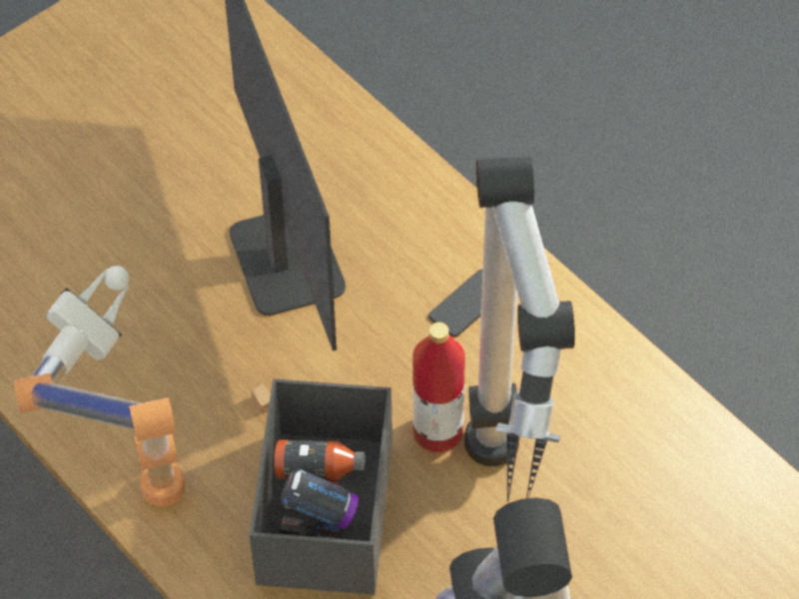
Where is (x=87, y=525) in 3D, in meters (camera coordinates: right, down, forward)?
(-0.646, 0.468, 4.634)

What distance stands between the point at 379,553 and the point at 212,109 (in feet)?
3.393

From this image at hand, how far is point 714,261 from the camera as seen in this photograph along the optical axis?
500.8 cm

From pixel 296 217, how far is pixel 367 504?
0.504m

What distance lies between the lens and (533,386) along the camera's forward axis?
333.8cm

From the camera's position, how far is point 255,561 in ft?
11.986

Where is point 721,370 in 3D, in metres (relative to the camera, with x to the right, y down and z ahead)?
(0.696, 0.154, 4.840)

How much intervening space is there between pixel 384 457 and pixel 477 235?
24.26 inches

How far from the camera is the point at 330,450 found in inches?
144.23

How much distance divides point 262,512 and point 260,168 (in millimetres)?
613

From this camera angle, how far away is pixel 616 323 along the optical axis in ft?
13.178

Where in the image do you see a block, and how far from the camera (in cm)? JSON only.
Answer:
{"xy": [261, 398], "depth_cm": 390.0}

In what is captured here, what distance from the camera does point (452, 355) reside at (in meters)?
3.667

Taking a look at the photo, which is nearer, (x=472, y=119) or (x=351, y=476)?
(x=351, y=476)

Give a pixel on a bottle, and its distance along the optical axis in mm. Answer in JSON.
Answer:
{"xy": [317, 458], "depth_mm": 3662}

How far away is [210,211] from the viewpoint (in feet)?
13.682

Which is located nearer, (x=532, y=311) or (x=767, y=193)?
(x=532, y=311)

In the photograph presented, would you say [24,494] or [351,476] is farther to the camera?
[24,494]

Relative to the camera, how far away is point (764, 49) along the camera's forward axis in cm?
536.5
